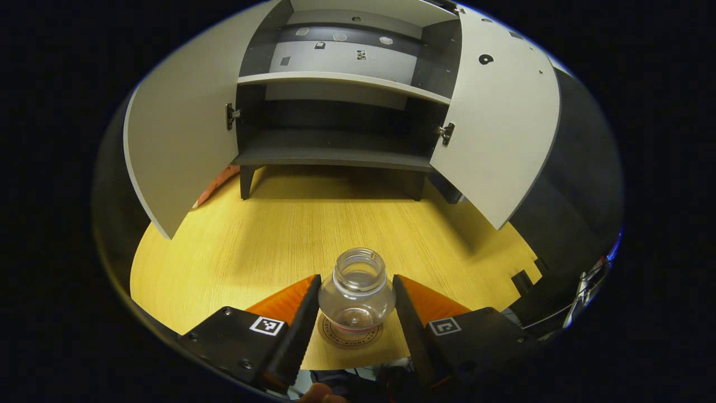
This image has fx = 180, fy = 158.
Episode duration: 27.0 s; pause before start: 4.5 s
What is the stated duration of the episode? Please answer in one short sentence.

The episode duration is 27.0 s.

If you measured from the camera, how much farther would pixel 413,75 be than the bottle @ 358,291? [inches] Number only.

13.5

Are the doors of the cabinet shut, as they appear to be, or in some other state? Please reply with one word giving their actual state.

Open

For this image, determine the depth of pixel 354,317. [inches] Number only.

3.9

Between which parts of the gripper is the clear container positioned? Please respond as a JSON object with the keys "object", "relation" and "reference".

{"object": "clear container", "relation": "between", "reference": "gripper fingers"}

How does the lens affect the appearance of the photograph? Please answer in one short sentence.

The wide-angle lens gives a curved, distorted view surrounded by a dark border.

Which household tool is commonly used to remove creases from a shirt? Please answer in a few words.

A clothes iron.

Based on this photo, what's the distance between pixel 354,317 and the bottle @ 358,291? [inches] Number only.

1.0

